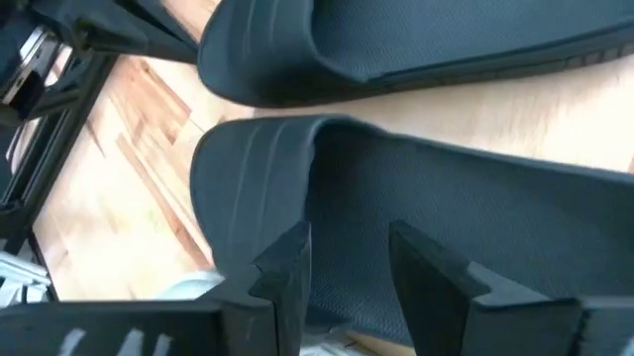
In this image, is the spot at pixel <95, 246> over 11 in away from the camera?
Yes
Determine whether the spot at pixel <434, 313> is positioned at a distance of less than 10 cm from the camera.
Yes
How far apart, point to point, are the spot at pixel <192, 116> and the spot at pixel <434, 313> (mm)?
About 312 mm apart.
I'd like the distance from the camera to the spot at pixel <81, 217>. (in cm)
I'd say 40.9 cm.
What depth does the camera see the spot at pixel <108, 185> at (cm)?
It's 38.7 cm away.
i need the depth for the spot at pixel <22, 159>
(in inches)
Looks like 18.5 in.
